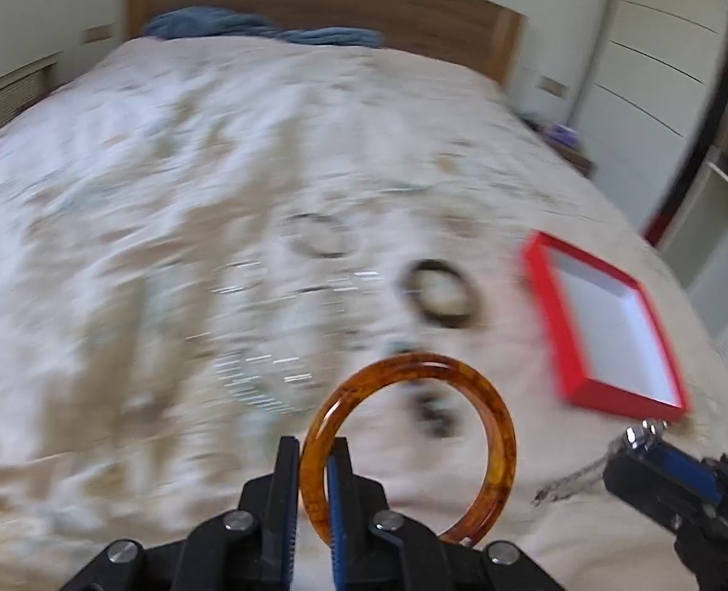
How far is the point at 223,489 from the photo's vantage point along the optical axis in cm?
18.4

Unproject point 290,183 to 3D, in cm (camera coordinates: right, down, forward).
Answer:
(-8.4, -13.5, 43.0)

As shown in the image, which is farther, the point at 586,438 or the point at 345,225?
the point at 345,225

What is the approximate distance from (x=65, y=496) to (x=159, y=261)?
204mm

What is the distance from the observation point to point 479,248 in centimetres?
41.9

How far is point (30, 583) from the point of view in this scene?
0.083 metres

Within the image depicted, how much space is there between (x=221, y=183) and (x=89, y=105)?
0.658 meters

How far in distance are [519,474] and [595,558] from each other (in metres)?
0.097

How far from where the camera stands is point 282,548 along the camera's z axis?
0.066 m

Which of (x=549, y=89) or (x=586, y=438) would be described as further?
(x=549, y=89)

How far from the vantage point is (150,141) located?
455mm

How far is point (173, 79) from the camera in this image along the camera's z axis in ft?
2.603

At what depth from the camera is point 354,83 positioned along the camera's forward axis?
0.921 metres

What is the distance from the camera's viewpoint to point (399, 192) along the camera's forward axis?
463mm

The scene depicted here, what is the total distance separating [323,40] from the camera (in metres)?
1.172

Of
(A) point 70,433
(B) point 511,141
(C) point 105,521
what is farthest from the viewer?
(B) point 511,141

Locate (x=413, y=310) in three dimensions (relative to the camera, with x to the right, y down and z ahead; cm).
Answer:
(4.3, 1.2, 32.7)

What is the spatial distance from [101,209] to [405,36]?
166.9 cm

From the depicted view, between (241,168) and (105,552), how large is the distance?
40.8 centimetres

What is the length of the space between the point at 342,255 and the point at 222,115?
43.5 centimetres

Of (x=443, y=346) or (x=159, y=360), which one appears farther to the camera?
(x=443, y=346)

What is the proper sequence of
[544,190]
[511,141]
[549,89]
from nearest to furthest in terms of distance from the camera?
[544,190] < [511,141] < [549,89]

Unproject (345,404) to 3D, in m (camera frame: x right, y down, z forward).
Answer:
(-0.005, 0.033, 0.110)
